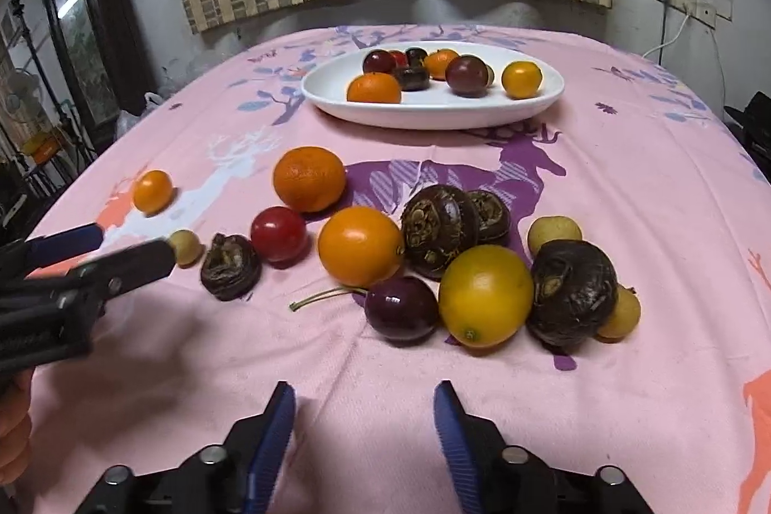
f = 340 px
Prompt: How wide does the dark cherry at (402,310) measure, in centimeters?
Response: 2.8 centimeters

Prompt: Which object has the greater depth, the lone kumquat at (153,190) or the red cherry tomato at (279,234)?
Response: the lone kumquat

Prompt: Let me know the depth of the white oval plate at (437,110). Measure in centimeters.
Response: 20.0 centimeters

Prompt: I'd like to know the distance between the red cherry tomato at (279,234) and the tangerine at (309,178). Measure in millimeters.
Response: 40 millimeters

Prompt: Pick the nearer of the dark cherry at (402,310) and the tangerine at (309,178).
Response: the dark cherry

